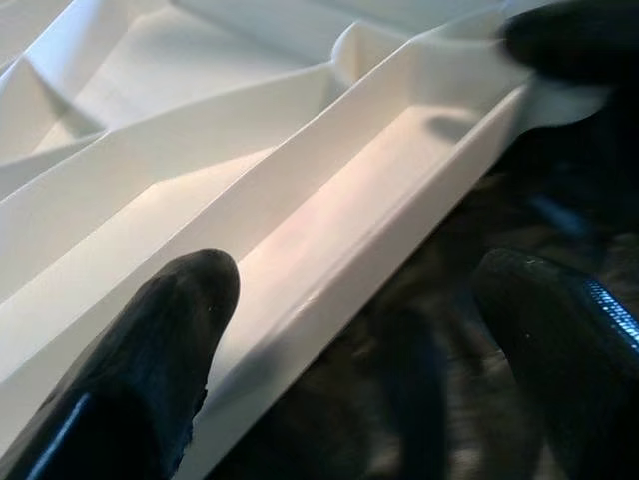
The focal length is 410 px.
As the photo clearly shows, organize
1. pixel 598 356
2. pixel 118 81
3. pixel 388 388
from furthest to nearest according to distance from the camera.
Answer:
1. pixel 118 81
2. pixel 388 388
3. pixel 598 356

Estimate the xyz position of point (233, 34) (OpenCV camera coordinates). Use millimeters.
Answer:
(-51, -115, 223)

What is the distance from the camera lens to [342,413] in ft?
0.369

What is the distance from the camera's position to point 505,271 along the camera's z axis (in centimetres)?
8.5

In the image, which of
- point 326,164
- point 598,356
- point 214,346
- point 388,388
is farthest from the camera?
point 326,164

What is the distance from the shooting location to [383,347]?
12.2 cm

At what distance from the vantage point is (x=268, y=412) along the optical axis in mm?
113

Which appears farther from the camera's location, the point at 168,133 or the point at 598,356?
the point at 168,133

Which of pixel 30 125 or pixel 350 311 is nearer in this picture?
pixel 350 311

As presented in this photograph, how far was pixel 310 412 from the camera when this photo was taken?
0.113 metres

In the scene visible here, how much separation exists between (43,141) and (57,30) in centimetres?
7.5

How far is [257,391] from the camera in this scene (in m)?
0.104

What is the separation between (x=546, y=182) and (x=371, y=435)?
0.348 feet

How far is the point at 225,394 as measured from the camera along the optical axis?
94mm

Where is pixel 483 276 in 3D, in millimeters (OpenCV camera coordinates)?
(38, 8, 96)

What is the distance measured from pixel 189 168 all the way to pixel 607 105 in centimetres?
16.0

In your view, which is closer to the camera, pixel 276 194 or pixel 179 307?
pixel 179 307

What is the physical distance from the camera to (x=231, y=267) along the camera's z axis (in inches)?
3.78

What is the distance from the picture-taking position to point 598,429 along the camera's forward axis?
62 millimetres

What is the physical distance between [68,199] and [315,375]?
0.113m

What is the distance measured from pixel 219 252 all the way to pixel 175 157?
0.284 ft

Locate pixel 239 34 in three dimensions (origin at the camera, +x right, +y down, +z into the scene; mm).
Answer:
(-47, -114, 221)

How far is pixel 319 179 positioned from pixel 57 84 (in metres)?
0.157
